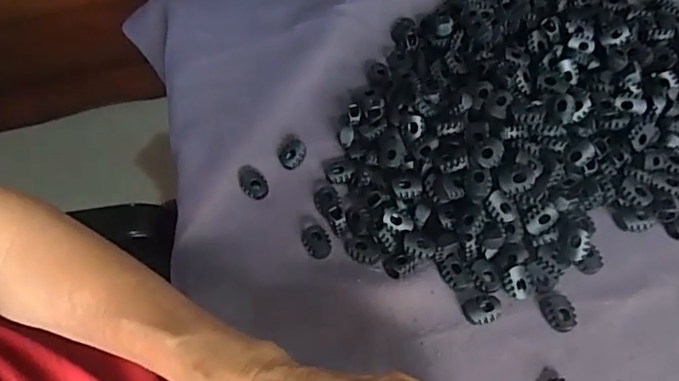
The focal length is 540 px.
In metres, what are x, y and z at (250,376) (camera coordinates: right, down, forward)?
(-0.042, 0.089, 0.255)

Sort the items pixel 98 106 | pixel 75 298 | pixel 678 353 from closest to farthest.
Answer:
pixel 75 298 < pixel 678 353 < pixel 98 106

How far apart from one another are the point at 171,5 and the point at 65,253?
0.301 metres

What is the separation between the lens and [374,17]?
463 millimetres

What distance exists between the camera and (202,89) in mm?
444

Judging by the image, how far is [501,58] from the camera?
1.306 ft

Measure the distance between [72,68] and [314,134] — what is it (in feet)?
2.702

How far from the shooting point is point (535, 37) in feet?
1.356

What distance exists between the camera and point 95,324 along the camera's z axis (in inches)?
11.22

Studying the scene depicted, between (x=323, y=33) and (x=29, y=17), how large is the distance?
72.5 centimetres

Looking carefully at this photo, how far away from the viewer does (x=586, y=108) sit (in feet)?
1.204

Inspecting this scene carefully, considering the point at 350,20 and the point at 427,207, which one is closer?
the point at 427,207

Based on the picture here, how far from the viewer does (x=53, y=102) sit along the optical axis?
1.117 meters

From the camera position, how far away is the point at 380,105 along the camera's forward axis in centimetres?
39.0

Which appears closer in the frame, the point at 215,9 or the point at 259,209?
the point at 259,209

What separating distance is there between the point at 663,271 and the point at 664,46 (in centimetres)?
17.6

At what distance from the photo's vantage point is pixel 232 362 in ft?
0.857

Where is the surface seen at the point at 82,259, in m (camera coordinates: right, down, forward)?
(-0.143, 0.039, 0.300)

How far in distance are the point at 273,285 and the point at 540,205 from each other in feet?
0.582

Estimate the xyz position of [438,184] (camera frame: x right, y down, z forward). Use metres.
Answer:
(0.065, -0.004, 0.351)

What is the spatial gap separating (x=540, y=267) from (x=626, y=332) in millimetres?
62

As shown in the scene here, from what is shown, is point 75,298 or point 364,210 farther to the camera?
point 364,210

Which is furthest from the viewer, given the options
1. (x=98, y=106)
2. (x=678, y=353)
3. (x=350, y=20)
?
(x=98, y=106)
